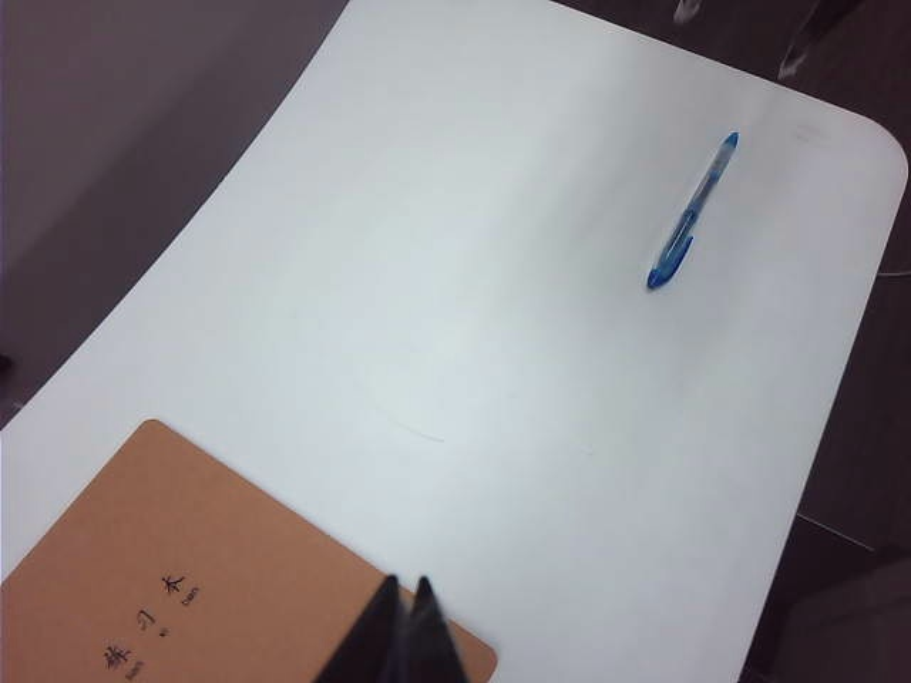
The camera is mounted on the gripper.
The lateral move that lines the hand up with the notebook is 13.4cm to the left.
The forward distance from the fingertips along the gripper's pointing direction to the notebook is 19.3cm.
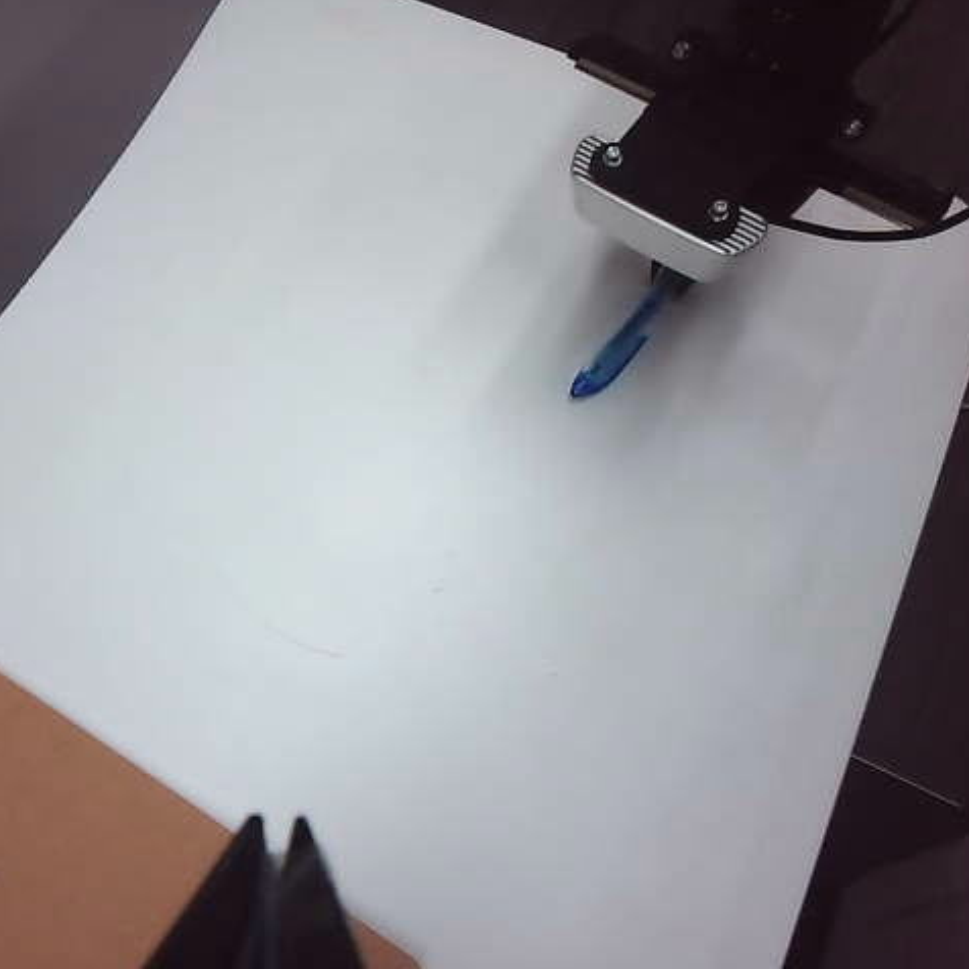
The lateral move that lines the hand up with the pen is 12.4cm to the right.
The forward distance from the fingertips along the gripper's pointing direction to the pen is 35.0cm.
